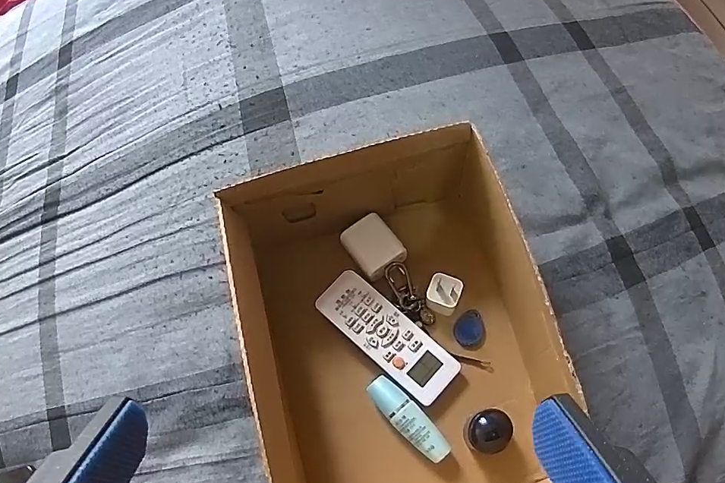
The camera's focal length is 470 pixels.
Q: If the photo were rotated a quarter turn clockwise, would the plaid bed cover at (8, 252) end up nearer the top or bottom?
a) top
b) bottom
A: a
Q: To push the plaid bed cover at (8, 252) off the farther of the photo's left and right edges, which side of it do I poke, left or right?
a) right
b) left
A: b
